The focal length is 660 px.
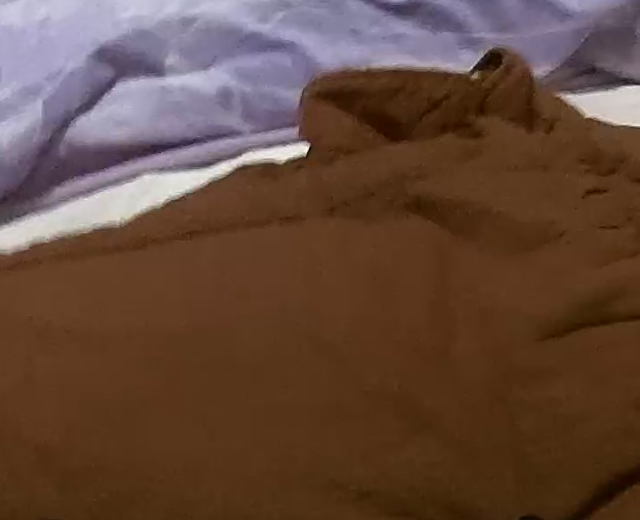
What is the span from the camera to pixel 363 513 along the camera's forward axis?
5.16 inches

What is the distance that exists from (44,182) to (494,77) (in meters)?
0.286

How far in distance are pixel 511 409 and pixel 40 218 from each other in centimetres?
33.1

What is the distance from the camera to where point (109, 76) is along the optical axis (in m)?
0.435

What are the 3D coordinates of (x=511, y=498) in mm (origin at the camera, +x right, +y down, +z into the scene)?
(41, 49, 131)

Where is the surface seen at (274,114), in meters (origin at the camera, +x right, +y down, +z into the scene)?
(-0.028, -0.094, 0.422)

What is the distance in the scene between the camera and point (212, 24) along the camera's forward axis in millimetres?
448

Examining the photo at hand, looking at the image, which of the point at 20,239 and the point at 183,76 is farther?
the point at 183,76

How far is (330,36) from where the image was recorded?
44.1cm

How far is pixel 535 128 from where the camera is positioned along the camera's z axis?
0.307 m

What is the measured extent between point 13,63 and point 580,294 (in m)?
0.564

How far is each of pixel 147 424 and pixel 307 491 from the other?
4.4 cm

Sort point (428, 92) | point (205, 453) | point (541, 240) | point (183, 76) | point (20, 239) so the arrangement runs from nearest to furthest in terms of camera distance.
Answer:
1. point (205, 453)
2. point (541, 240)
3. point (428, 92)
4. point (20, 239)
5. point (183, 76)

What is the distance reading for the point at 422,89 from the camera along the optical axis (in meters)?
0.283

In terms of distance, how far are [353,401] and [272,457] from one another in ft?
0.077

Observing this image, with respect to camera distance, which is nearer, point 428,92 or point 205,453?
point 205,453

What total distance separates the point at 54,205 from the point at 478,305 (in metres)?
0.316

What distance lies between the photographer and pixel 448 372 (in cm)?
15.7

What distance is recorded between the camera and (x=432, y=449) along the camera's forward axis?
0.140m

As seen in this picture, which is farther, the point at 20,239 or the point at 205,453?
the point at 20,239

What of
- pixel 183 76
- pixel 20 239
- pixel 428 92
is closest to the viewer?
pixel 428 92

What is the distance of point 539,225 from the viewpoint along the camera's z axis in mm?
189

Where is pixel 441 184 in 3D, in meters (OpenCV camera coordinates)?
(0.038, -0.024, 0.209)
